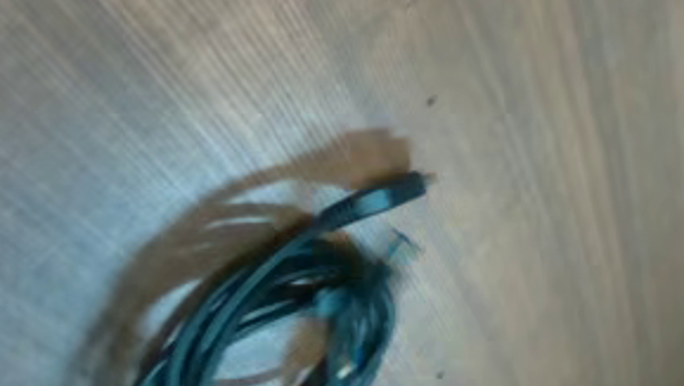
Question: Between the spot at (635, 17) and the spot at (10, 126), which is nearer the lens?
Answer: the spot at (10, 126)

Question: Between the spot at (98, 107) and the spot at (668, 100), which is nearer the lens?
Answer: the spot at (98, 107)

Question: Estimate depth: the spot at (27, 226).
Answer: 10.0 inches

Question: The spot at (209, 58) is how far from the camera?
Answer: 10.0 inches

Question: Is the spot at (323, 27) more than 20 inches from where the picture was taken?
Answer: no

